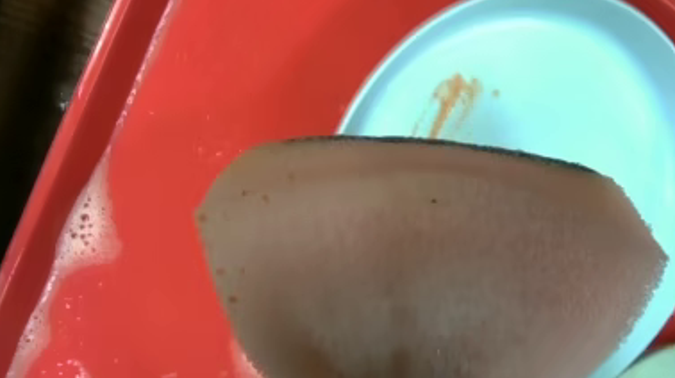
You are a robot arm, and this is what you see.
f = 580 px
For the spot at (366, 214) versus the spot at (70, 163), closer to the camera is the spot at (366, 214).
The spot at (509, 270) has a depth from the camera of 7.6 centimeters.
The picture puts the spot at (604, 86) at a depth of 21.1 centimeters.
The spot at (190, 271) appears at a camera distance of 22.3 centimeters.
The distance between the lens and the spot at (97, 321) is 22.0 centimeters.
The camera's distance to the spot at (68, 166) comes out to 19.7 centimeters.
A straight line from the spot at (190, 271) to the spot at (366, 214) would be 15.9 centimeters long.
